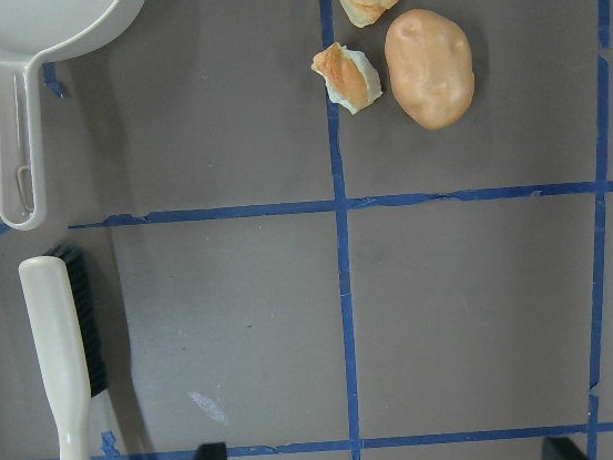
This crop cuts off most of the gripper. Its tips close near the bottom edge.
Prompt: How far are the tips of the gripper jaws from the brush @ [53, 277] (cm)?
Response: 36.6 centimetres.

